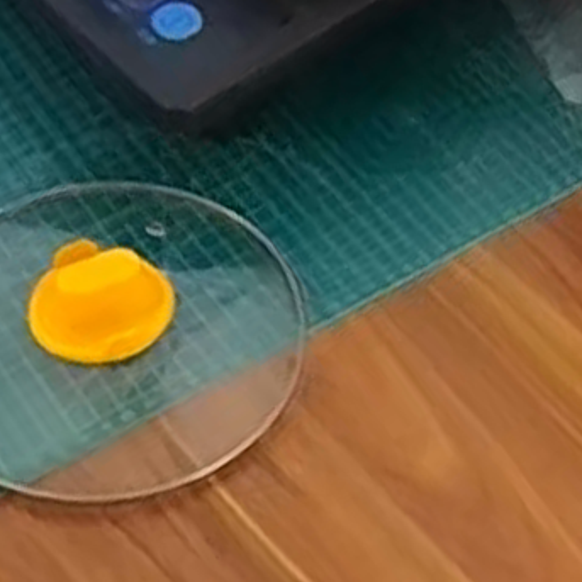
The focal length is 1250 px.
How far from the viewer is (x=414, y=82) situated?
2.058ft

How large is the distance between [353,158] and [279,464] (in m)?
0.174

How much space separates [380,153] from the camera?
1.967 feet

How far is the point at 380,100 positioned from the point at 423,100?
21 mm

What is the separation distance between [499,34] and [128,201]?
0.216m

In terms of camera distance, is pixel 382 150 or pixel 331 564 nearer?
pixel 331 564

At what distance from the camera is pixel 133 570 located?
1.537 ft

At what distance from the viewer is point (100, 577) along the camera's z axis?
1.529 feet

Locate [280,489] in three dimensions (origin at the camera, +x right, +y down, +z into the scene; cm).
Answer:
(-0.4, 7.7, 48.3)

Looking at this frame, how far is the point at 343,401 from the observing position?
504 mm

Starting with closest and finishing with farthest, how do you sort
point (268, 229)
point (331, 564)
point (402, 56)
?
1. point (331, 564)
2. point (268, 229)
3. point (402, 56)

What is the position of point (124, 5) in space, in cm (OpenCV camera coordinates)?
(-7.3, -12.7, 56.4)

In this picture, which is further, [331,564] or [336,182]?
[336,182]

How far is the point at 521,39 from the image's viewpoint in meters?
0.645

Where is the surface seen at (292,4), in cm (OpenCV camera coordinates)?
(0.1, -12.8, 56.0)

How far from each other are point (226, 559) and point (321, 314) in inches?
4.81

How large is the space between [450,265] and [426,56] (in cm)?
13.6

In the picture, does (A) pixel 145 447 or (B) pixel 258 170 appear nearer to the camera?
(A) pixel 145 447

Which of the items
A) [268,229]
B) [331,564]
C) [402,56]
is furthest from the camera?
[402,56]

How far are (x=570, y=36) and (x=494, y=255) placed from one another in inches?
6.29

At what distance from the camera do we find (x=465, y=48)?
639 mm

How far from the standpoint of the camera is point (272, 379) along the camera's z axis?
1.670 feet

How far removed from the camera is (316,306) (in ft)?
1.792
